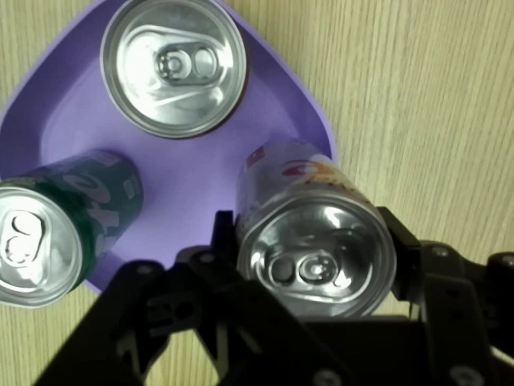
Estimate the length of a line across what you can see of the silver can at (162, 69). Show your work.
Physical size ≈ 5.4 cm
Edge pixels: (101, 69), (247, 69)
Size in pixels = 247 − 101 = 146 px
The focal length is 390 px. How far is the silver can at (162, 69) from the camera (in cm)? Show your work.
Depth = focal length × physical size / size in pixels = 390 × 5.4 / 146 = 14.4 cm
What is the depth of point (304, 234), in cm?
13.4
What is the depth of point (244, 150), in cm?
26.3
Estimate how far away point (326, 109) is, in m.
0.259
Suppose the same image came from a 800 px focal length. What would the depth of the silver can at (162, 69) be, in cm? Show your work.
Depth = focal length × physical size / size in pixels = 800 × 5.4 / 146 = 29.6 cm
